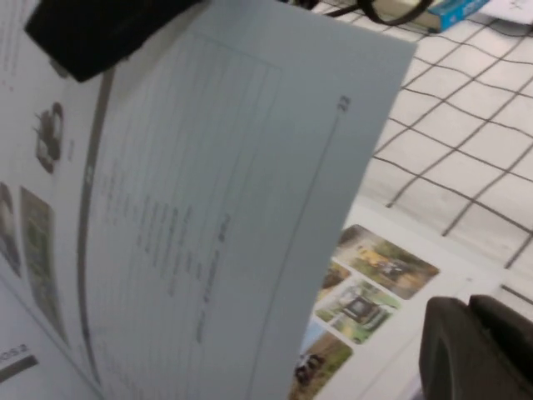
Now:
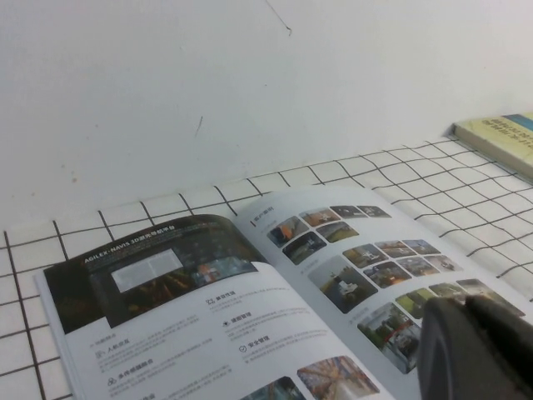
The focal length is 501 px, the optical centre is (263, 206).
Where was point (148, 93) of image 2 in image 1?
out of view
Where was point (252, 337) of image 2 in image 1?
out of view
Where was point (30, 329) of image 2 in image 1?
out of view
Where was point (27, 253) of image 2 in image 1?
out of view
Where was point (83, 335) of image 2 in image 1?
out of view
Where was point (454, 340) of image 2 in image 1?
on the gripper
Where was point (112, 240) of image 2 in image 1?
out of view
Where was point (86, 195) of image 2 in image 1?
out of view
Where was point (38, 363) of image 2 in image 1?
out of view
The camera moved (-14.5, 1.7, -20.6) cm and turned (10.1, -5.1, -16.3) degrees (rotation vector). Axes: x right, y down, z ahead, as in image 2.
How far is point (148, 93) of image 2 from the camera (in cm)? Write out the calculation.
Match in image 1: out of view, so can't triangulate
Estimated depth ~ 56.1 cm
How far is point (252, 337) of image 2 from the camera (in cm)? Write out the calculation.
Match in image 1: out of view, so can't triangulate
Estimated depth ~ 42.6 cm
